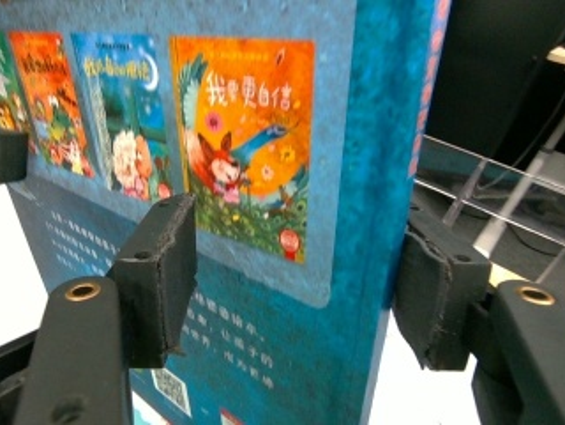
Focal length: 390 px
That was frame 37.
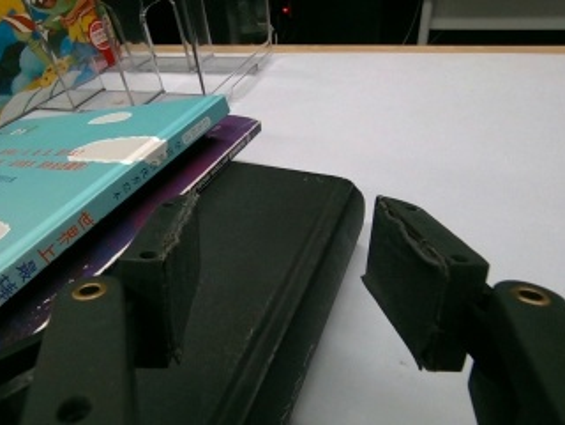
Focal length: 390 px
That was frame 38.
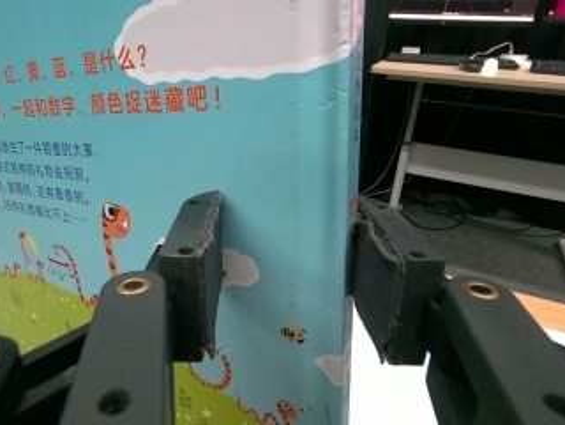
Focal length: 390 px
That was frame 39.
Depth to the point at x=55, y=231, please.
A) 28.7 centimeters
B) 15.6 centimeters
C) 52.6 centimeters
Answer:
B)
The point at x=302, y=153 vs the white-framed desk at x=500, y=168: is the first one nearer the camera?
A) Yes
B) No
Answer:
A)
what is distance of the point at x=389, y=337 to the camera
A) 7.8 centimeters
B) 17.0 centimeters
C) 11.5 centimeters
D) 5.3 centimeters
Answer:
A)
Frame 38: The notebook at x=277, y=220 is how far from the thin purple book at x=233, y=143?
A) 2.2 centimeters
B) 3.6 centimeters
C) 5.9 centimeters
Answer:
C)
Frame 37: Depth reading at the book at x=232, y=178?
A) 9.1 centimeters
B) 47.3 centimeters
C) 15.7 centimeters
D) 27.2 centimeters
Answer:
A)
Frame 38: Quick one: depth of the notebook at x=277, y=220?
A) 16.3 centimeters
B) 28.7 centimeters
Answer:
A)
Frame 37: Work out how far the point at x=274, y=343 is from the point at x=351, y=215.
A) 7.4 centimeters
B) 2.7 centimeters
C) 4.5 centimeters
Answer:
C)
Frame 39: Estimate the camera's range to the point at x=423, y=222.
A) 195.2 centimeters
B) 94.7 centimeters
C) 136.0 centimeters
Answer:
A)
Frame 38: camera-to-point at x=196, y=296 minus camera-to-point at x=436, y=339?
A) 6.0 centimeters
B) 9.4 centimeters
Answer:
A)
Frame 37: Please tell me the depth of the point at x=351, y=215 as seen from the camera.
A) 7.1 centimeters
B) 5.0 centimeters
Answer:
A)
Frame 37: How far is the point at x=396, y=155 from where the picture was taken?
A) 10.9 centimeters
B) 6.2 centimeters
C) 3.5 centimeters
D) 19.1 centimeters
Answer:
B)
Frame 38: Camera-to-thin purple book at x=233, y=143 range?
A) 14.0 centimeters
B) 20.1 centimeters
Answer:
B)
